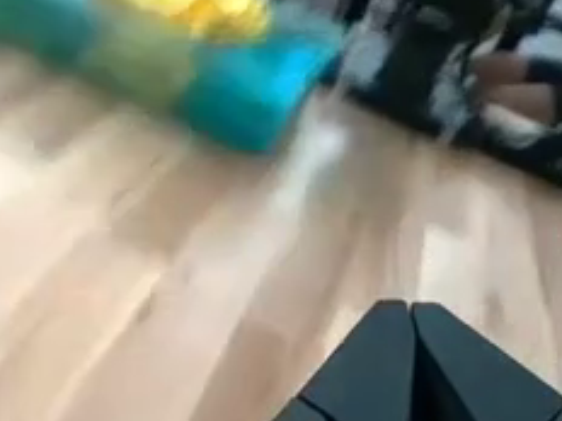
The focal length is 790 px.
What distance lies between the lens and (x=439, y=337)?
0.293ft

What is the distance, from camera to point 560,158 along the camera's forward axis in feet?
2.451

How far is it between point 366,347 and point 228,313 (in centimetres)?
31.2

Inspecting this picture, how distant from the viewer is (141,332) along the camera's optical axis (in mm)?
361

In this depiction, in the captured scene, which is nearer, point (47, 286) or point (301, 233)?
point (47, 286)

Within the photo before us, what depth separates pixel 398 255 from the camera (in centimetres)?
51.0

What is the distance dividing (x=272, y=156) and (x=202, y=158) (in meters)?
0.061

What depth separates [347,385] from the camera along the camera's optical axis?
0.253ft

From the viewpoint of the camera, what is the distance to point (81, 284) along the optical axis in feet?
1.231

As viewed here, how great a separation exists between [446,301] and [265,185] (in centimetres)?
14.3

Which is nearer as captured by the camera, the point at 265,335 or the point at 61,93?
the point at 265,335

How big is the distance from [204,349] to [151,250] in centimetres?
7.5

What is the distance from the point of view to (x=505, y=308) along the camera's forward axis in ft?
1.634

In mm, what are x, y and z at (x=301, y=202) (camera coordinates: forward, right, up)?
(527, 15, 6)

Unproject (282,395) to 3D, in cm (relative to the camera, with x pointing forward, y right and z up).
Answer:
(35.6, 0.1, -8.3)

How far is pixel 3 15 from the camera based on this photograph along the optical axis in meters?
0.562

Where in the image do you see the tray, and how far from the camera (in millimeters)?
(224, 90), 542 millimeters

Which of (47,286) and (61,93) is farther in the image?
(61,93)
